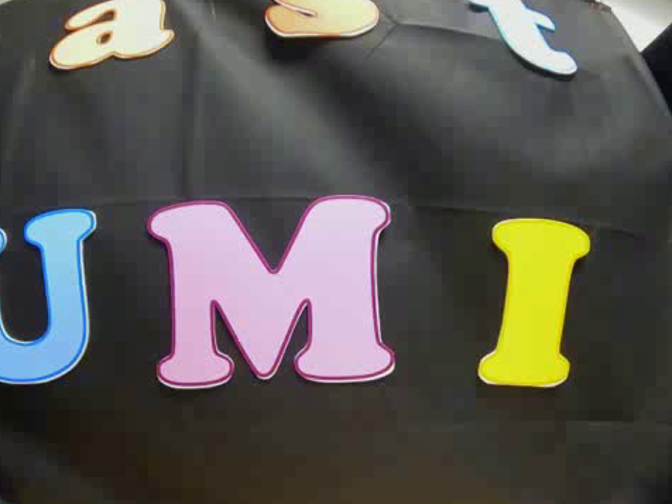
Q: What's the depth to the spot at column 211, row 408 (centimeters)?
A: Looks like 62.7 cm.
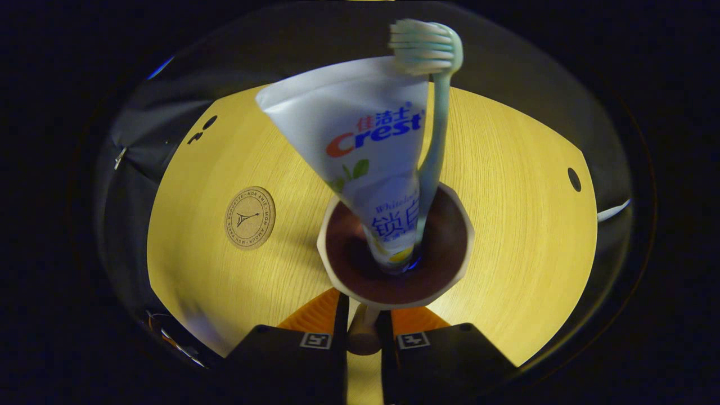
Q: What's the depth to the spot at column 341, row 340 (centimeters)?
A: Looks like 6.5 cm.
